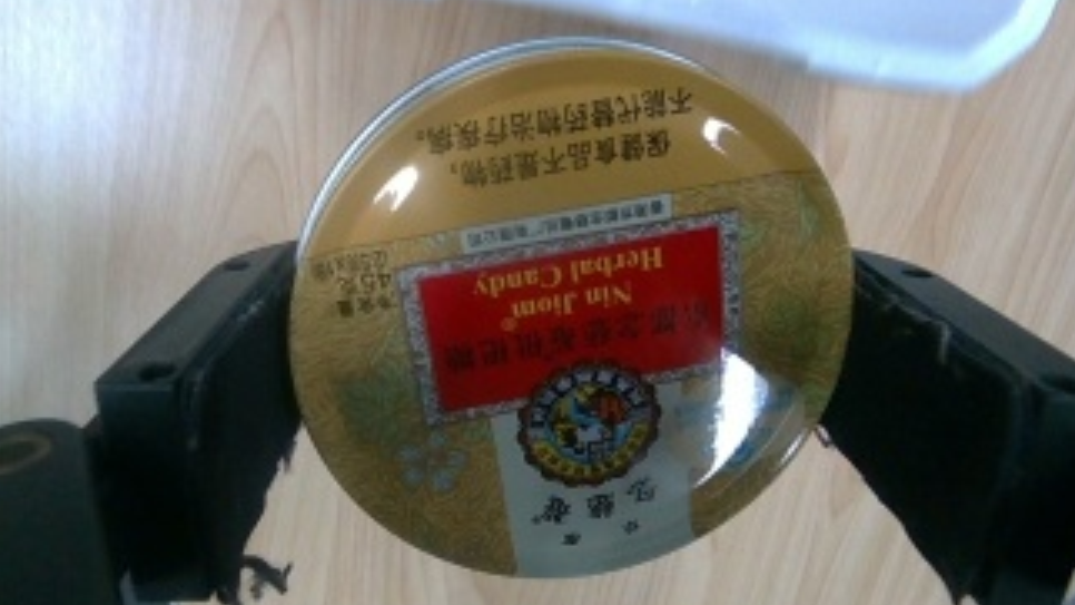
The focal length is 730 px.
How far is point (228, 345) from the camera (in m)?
0.07
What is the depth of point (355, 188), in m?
0.08
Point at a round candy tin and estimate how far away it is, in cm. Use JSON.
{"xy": [572, 305], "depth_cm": 8.1}
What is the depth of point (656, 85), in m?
0.07
